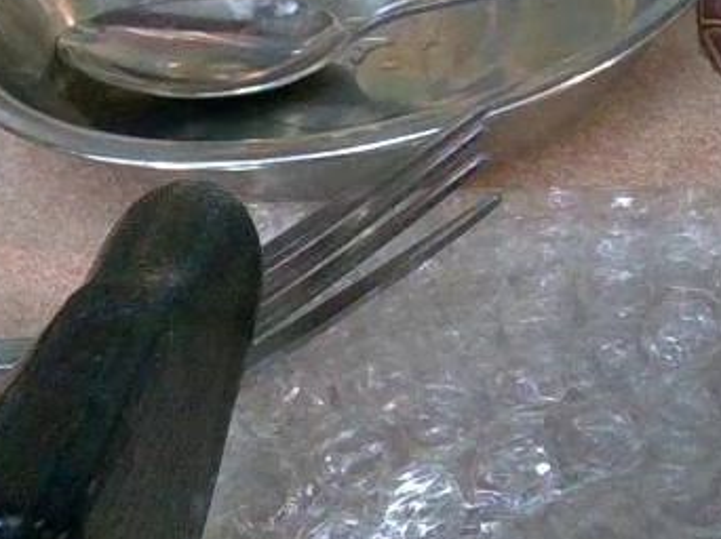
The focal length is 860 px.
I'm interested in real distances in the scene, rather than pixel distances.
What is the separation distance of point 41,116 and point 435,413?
0.083 meters

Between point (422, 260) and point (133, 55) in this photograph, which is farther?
point (133, 55)

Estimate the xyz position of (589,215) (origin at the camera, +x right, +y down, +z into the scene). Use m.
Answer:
(0.035, -0.008, 0.127)

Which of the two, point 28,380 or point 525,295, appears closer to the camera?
point 28,380

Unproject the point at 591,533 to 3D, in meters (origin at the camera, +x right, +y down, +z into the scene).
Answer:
(0.025, 0.029, 0.093)

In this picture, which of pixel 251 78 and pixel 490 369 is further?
pixel 251 78

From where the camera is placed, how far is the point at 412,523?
9.9 cm

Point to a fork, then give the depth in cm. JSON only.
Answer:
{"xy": [338, 253], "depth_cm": 12.6}

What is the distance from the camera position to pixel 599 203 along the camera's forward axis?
0.426 ft

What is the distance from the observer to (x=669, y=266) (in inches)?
4.47

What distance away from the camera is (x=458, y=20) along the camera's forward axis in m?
0.192

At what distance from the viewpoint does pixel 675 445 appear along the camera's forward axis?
0.097 metres

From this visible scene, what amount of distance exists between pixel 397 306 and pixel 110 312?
0.051m

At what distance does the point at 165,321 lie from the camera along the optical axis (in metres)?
0.077

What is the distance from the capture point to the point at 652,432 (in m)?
0.099

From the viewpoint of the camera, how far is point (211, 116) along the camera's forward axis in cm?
17.8

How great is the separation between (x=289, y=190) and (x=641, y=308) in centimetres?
5.6

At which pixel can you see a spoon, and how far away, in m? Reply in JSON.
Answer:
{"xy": [399, 13], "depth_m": 0.186}

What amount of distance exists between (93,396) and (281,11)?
142 mm
